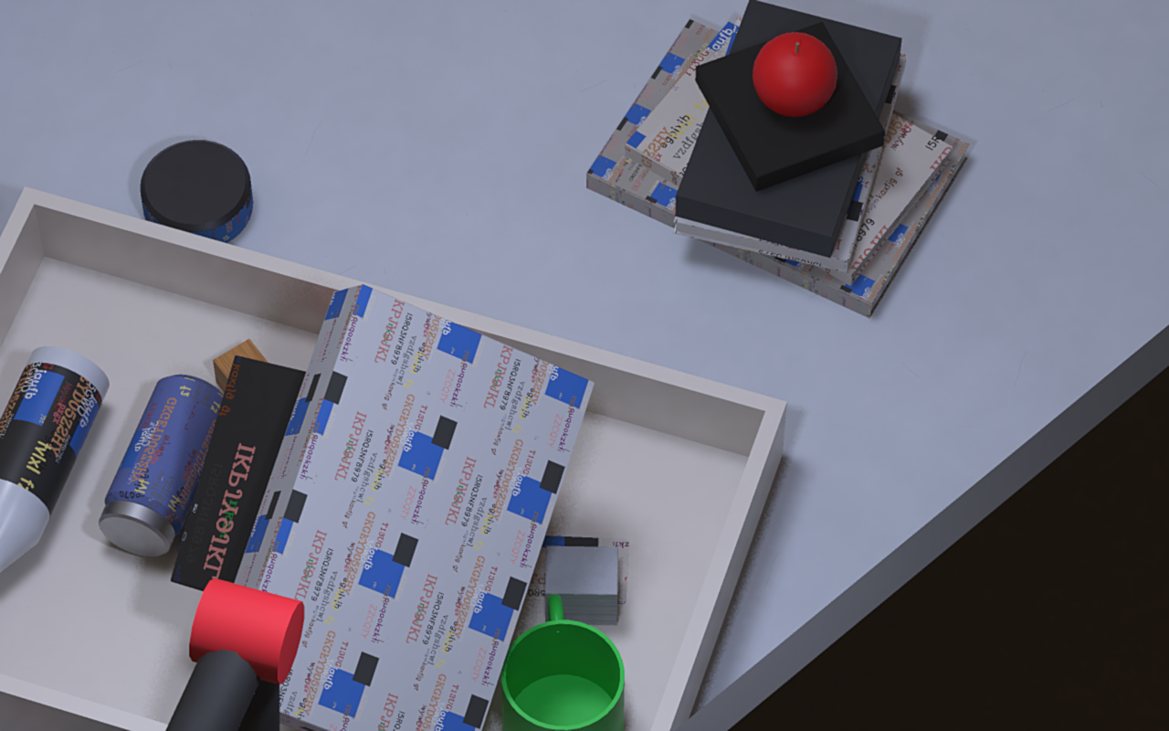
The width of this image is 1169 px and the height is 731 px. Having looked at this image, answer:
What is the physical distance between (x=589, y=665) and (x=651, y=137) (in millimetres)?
456

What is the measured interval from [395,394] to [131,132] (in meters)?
0.497

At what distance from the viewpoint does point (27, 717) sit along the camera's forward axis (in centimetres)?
292.6

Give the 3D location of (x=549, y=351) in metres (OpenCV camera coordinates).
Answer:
(-0.026, -0.010, 3.053)

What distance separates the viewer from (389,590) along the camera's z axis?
9.300 feet

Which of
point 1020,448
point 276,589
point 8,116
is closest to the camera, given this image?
point 1020,448

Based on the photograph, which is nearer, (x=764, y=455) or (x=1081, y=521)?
(x=1081, y=521)

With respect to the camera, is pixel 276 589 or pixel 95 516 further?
pixel 95 516

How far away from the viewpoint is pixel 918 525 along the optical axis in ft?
10.038

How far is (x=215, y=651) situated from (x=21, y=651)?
48.7 centimetres

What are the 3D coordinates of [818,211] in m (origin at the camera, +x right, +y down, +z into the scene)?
(0.175, -0.115, 3.105)

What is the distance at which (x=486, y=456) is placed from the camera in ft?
9.424

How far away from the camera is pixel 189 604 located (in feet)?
9.910

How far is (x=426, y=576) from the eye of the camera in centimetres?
284.7

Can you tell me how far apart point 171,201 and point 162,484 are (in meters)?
0.265

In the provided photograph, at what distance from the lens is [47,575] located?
9.951 ft

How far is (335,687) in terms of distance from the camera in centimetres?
281.3
